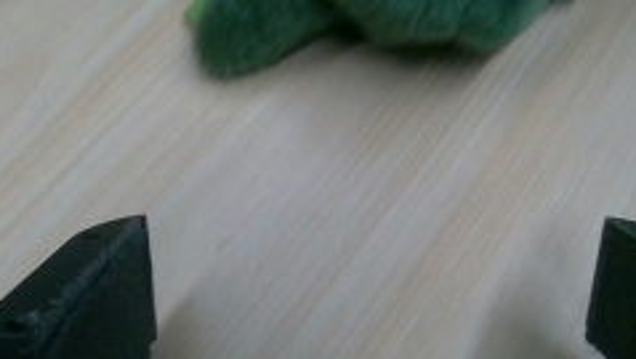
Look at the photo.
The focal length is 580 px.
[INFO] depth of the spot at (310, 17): 0.13 meters
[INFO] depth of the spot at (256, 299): 0.11 meters
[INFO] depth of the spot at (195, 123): 0.13 meters
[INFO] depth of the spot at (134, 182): 0.12 meters
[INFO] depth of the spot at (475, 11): 0.12 meters
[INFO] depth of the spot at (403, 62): 0.14 meters
